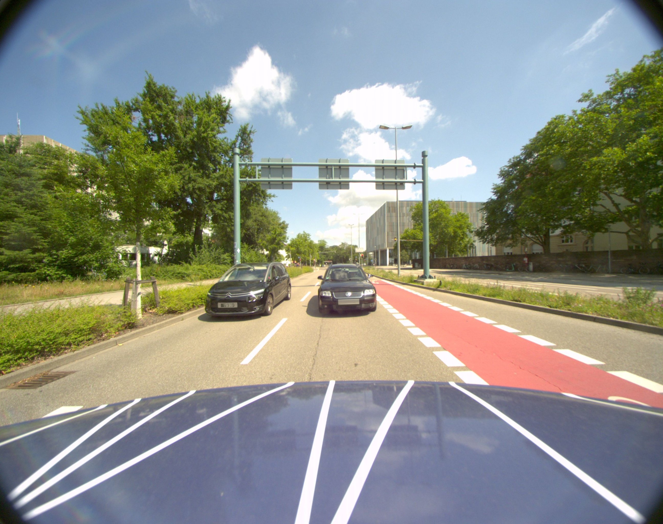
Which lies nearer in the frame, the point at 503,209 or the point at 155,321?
the point at 155,321

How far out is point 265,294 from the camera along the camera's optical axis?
676cm

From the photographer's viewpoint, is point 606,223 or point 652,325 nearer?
point 652,325

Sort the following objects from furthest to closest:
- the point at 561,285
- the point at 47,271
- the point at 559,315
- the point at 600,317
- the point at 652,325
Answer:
the point at 561,285 > the point at 47,271 > the point at 559,315 > the point at 600,317 > the point at 652,325

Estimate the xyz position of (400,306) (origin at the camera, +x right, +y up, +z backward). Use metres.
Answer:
(2.39, -1.49, -8.19)

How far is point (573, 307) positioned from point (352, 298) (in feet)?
20.8

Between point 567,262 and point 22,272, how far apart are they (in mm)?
43901

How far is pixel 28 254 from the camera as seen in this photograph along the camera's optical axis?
37.5ft

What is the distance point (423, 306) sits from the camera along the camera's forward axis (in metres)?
8.04

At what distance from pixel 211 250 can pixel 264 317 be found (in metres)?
19.9

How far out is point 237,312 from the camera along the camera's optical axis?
625 cm

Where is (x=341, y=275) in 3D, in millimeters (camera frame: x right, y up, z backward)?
(357, -471, -9693)

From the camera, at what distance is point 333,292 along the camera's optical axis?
6.30 metres

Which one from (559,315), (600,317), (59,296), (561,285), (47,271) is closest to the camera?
(600,317)

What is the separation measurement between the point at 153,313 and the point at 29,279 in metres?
11.1

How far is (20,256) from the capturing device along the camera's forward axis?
11.1 metres

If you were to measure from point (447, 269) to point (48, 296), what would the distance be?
4638 cm

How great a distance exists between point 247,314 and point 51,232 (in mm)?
14854

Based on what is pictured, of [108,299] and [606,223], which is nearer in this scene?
[108,299]

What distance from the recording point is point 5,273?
1131cm

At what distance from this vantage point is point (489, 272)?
99.4 ft

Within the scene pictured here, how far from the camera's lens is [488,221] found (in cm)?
3115

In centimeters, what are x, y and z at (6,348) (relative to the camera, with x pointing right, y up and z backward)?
(-473, -122, -337)
